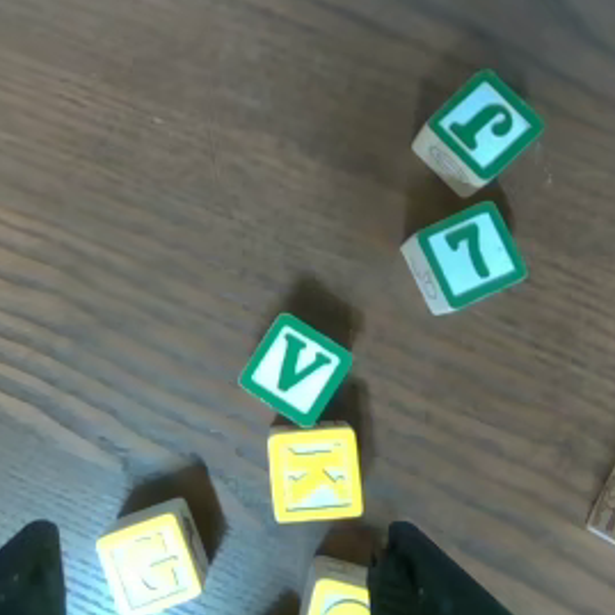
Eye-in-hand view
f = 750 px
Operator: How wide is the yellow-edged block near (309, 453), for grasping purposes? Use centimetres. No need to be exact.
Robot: 3 cm
